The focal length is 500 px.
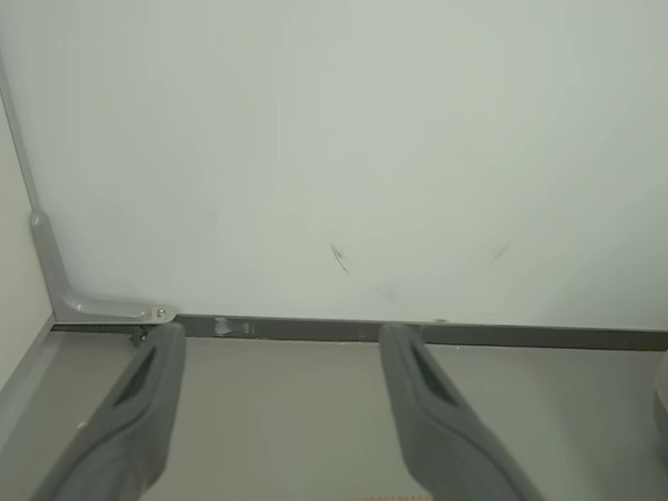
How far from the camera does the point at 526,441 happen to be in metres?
0.756

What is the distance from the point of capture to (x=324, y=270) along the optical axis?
86.2 cm

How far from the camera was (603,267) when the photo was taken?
888 mm

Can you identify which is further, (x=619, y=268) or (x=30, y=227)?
(x=619, y=268)

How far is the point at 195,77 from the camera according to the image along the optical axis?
69.5 centimetres

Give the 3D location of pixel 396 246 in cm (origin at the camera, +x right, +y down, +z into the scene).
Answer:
(10.6, -0.5, 84.6)

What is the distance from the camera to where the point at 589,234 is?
0.853m

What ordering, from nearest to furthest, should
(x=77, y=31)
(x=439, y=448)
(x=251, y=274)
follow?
1. (x=439, y=448)
2. (x=77, y=31)
3. (x=251, y=274)

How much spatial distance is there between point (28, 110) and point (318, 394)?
2.052ft

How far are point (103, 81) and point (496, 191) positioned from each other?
616mm

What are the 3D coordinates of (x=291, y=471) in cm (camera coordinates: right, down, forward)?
(-5.8, 30.9, 67.4)

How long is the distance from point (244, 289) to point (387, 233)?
10.63 inches

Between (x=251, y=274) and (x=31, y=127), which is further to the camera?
(x=251, y=274)

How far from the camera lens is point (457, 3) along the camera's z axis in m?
0.668

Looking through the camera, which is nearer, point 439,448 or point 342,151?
point 439,448

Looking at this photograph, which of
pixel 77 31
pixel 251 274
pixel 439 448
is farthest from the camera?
pixel 251 274

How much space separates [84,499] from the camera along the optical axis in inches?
2.44

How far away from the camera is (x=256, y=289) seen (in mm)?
874

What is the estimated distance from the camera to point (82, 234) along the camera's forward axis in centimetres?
79.9

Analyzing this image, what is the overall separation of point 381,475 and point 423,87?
1.805ft

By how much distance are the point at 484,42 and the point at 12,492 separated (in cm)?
87.8

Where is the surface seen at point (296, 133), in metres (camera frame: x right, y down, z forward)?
(-0.055, -0.173, 0.742)

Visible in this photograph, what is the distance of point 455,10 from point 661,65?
0.307 metres
